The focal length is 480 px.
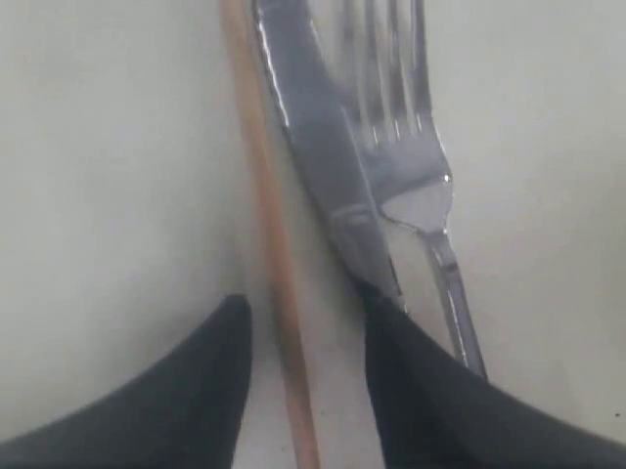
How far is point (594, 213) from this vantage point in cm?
14.3

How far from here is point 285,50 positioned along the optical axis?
0.125 m

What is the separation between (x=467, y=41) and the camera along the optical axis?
13.5 centimetres

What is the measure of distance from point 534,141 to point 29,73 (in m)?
0.135

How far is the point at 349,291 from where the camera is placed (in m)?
0.133

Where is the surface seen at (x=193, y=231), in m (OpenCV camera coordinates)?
(-0.031, 0.005, 0.127)

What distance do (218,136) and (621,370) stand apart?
0.460 feet

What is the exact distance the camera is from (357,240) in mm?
131

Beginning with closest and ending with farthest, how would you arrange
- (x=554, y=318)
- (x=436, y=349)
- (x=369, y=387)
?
(x=436, y=349)
(x=369, y=387)
(x=554, y=318)

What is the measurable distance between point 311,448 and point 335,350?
0.028 m

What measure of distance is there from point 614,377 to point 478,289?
0.178 ft

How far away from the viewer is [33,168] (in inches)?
4.71

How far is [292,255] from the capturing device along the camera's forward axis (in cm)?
13.1

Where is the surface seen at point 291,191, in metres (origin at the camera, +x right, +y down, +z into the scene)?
(-0.005, -0.006, 0.129)

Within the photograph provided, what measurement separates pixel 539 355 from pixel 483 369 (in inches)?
0.72

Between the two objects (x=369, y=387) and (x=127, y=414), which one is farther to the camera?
(x=369, y=387)

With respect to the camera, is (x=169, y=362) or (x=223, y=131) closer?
(x=169, y=362)

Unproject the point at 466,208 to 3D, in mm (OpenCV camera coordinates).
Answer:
(44, -1, 137)

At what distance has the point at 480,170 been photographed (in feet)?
0.451

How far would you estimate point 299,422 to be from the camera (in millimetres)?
132

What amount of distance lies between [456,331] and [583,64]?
85mm

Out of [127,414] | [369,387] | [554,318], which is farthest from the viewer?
[554,318]
